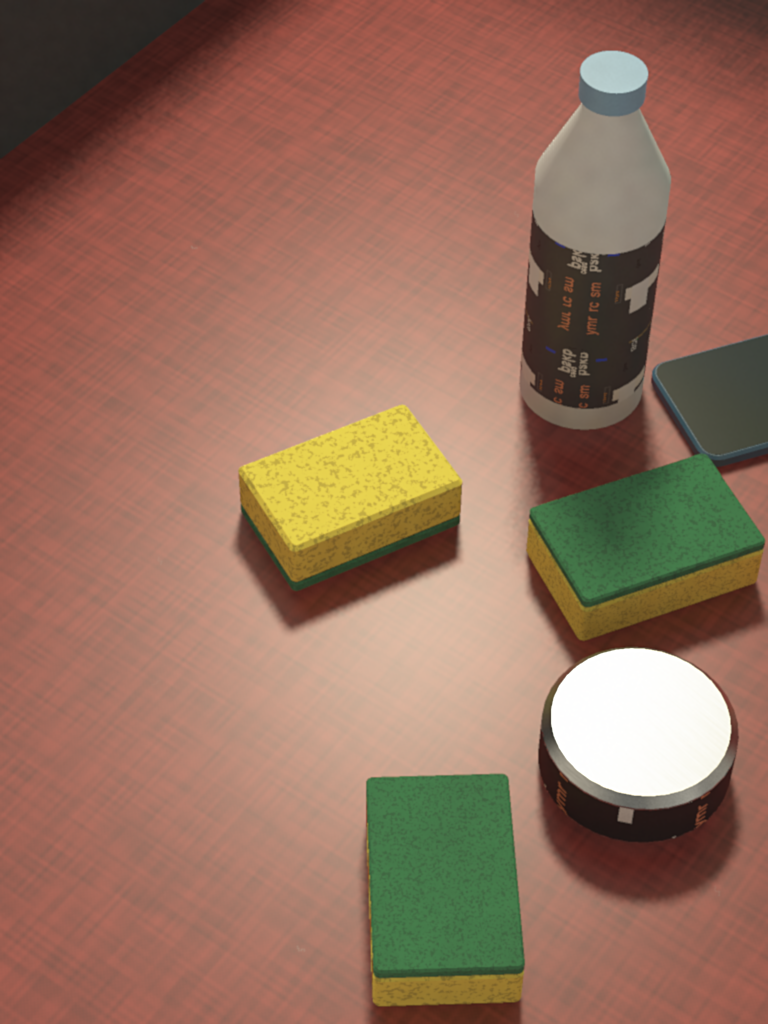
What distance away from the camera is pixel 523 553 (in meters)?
1.053

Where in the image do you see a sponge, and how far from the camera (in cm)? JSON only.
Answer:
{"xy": [644, 546], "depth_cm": 101.6}

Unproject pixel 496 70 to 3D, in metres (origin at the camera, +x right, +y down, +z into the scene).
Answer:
(0.066, -0.260, 1.294)

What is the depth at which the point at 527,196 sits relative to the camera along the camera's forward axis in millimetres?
1221

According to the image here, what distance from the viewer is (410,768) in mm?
972

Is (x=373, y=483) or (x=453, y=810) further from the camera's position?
(x=373, y=483)

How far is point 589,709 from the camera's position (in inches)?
37.44

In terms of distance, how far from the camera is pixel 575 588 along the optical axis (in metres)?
1.001

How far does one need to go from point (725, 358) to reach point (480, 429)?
134 millimetres

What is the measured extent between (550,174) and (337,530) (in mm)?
191

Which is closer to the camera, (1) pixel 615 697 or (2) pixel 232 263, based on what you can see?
(1) pixel 615 697

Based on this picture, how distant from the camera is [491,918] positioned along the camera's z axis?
0.889 meters

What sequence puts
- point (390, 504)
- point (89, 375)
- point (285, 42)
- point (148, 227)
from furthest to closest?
1. point (285, 42)
2. point (148, 227)
3. point (89, 375)
4. point (390, 504)

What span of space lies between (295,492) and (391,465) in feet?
0.159

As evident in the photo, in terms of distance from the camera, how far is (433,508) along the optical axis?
41.09 inches

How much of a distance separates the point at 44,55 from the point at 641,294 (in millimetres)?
392

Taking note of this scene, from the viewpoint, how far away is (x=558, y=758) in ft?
3.074

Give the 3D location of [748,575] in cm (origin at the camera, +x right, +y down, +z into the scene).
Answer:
(17.1, 3.0, 103.3)
